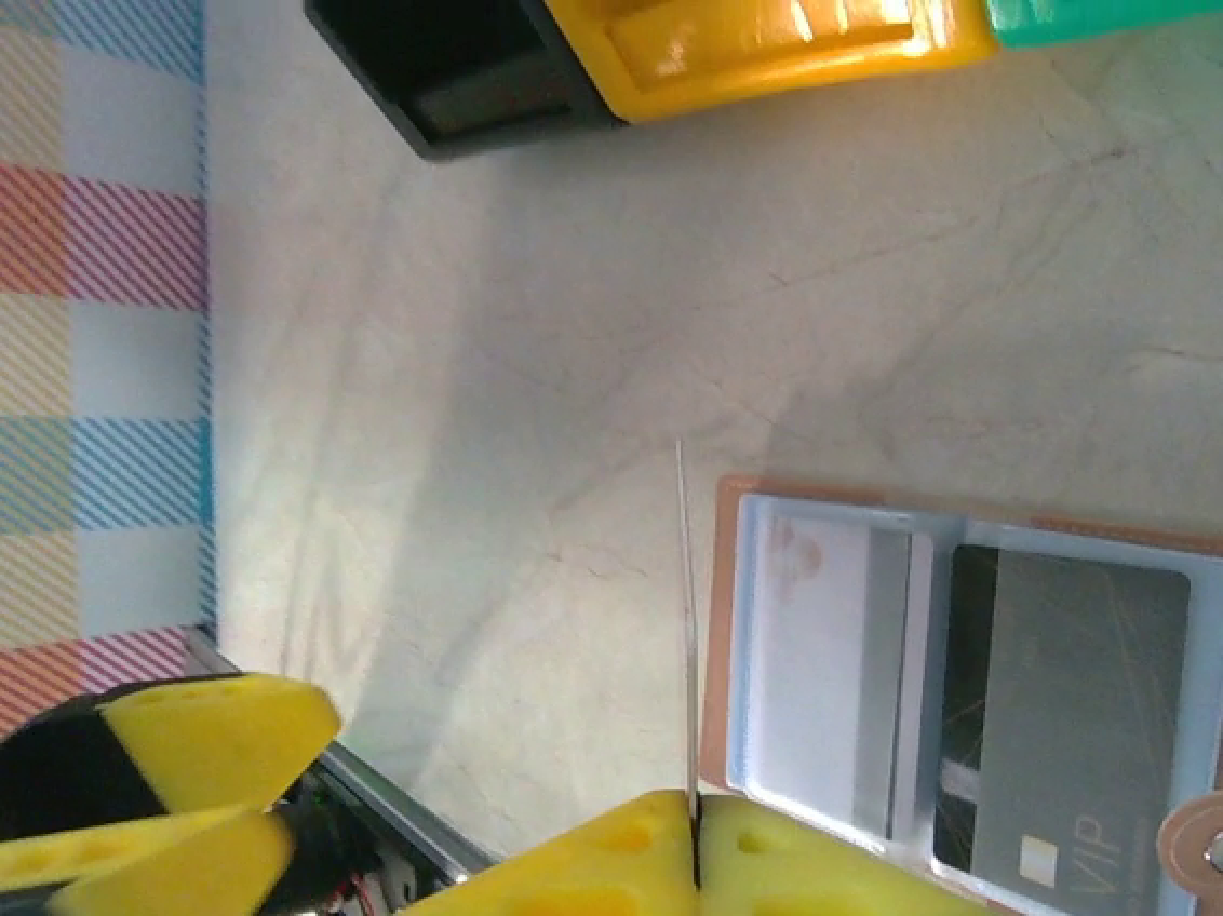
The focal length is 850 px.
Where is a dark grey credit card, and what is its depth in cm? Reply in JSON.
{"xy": [1064, 647], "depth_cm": 19.7}
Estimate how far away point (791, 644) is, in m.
0.25
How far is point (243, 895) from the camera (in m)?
0.17
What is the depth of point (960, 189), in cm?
21.7
